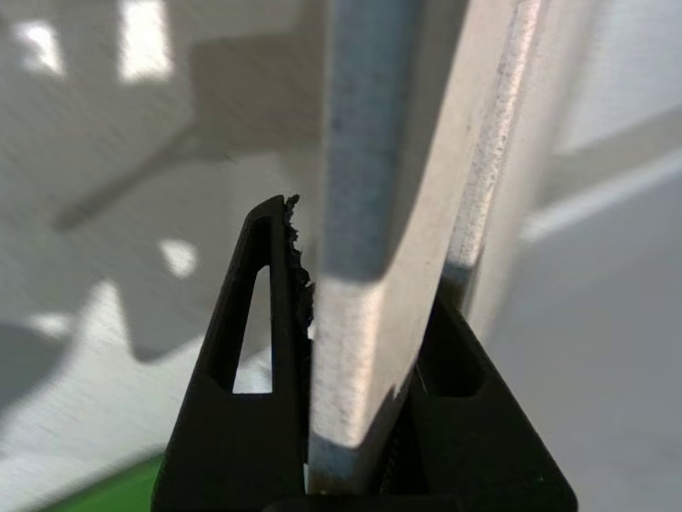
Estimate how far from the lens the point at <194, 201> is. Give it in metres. 0.282
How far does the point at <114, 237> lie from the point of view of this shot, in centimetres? 26.9
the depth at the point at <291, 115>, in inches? 11.2
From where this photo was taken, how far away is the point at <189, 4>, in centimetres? 22.5
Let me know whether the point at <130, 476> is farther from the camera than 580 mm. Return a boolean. false
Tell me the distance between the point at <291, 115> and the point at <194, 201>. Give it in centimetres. 6.4
